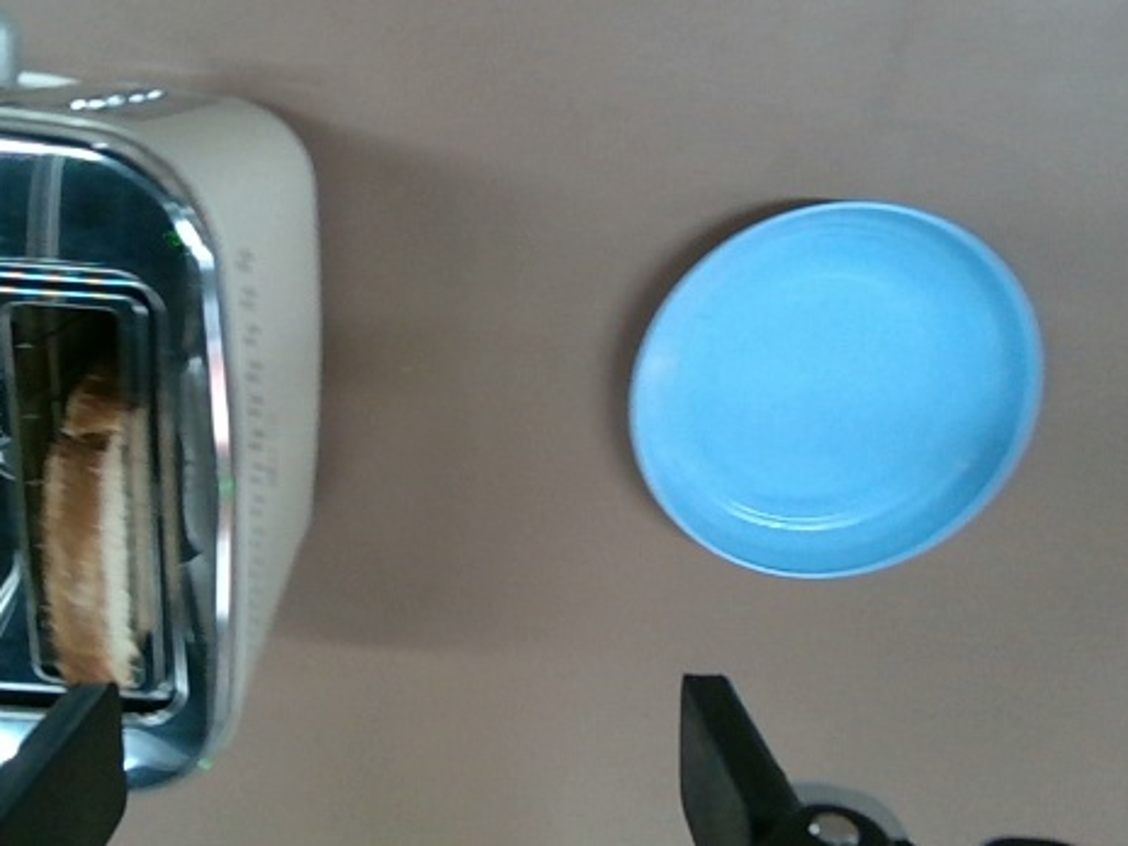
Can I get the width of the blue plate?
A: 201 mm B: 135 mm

A

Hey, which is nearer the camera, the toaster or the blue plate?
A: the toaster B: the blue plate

A

